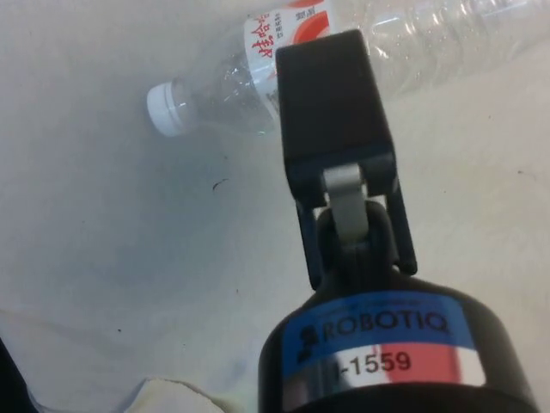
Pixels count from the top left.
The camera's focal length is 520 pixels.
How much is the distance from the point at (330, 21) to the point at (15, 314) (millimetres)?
409mm
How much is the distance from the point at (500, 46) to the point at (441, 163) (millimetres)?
132mm
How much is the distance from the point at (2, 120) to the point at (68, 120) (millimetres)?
45mm
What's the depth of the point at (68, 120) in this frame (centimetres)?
36.0cm
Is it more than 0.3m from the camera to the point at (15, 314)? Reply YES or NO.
YES
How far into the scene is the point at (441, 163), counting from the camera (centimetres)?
38.6cm
